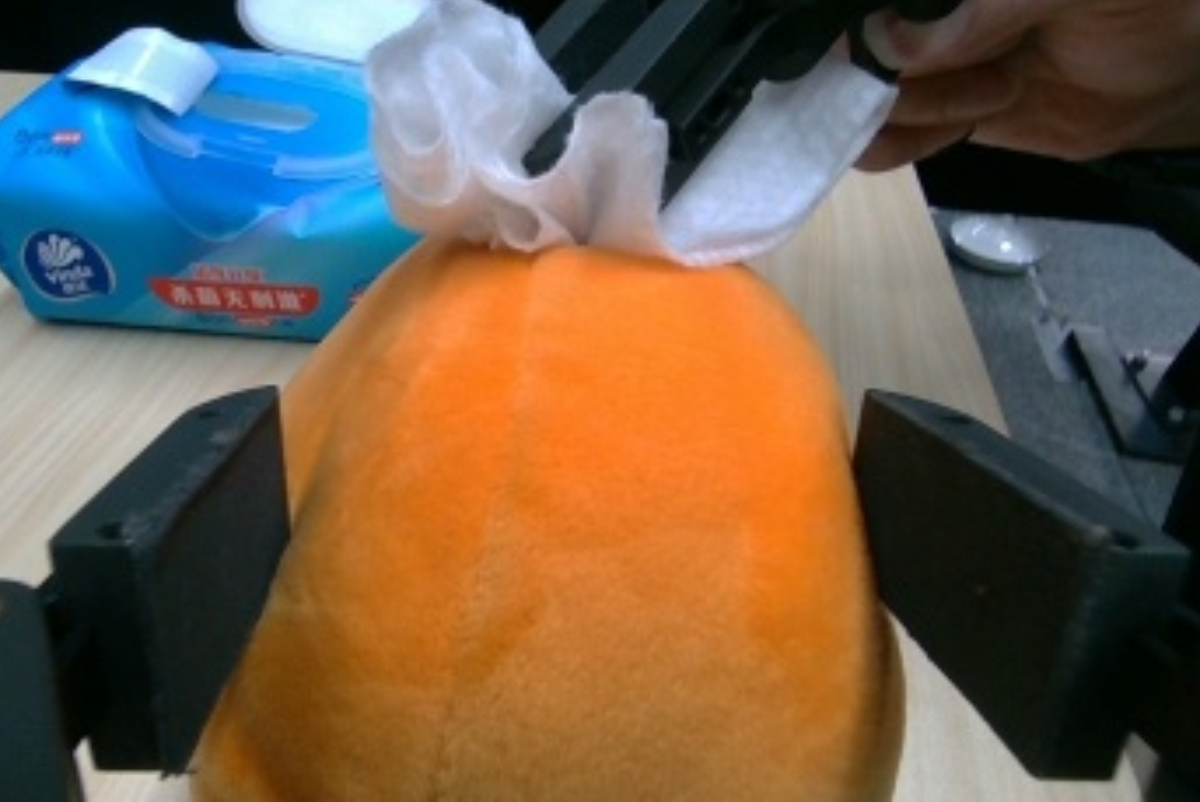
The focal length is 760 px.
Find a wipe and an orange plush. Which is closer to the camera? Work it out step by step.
Wipe: at (467, 89), depth ≈ 10.2 cm
Orange plush: at (575, 621), depth ≈ 7.4 cm
Depths: 7.4 < 10.2
Answer: orange plush
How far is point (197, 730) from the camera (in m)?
0.07
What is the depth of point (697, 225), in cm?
12.0
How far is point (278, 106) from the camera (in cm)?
28.4
